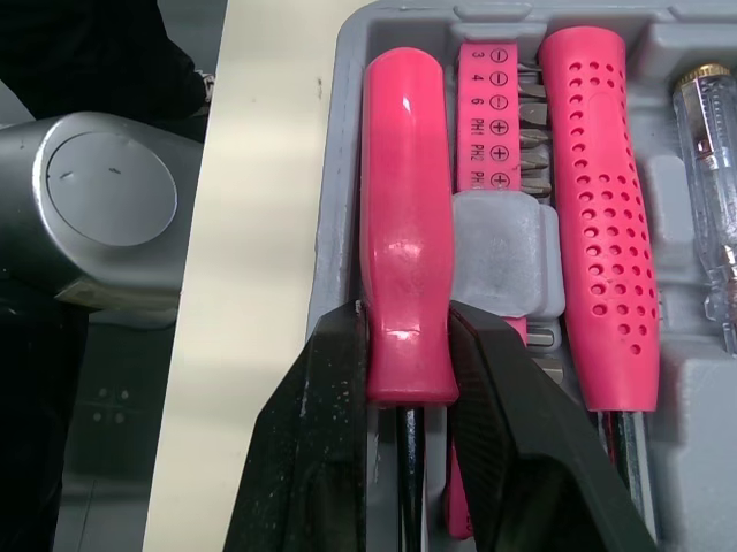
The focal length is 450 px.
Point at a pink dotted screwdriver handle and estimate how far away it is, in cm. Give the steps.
Position in the image: (598, 207)
Edges: (559, 223), (645, 215)
Apparent size = sqrt((645 - 559)**2 + (223 - 215)**2) = 86 px
Actual size ~ 2.1 cm
Depth = focal length * actual size / apparent size = 450 * 2.1 / 86 = 11.0 cm
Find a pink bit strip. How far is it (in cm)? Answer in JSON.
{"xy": [499, 114], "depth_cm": 11.6}
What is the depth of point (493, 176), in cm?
11.3
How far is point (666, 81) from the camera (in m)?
0.121
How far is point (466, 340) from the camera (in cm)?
7.9
